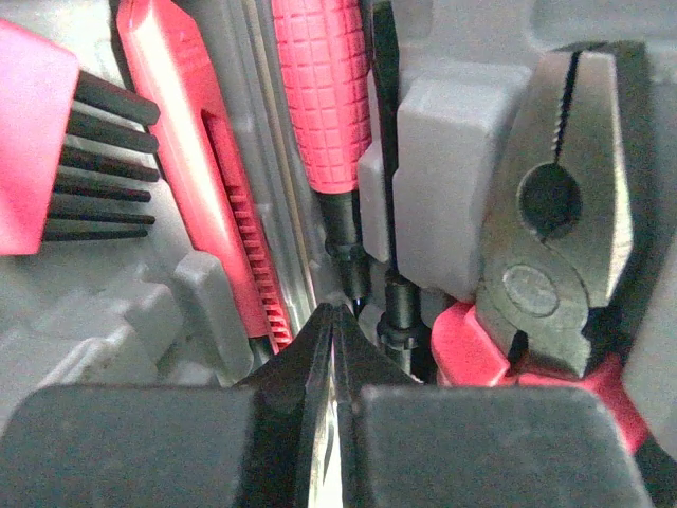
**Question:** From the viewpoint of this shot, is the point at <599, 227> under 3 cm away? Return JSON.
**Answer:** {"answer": false}

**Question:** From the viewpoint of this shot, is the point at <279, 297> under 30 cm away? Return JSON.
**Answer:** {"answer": true}

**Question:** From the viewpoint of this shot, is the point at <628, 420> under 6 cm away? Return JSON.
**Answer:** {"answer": false}

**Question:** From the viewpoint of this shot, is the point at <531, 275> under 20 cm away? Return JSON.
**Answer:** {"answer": true}

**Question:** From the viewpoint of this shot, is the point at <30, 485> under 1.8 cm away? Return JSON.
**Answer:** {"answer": false}

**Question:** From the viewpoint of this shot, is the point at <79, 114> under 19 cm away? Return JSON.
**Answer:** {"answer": true}

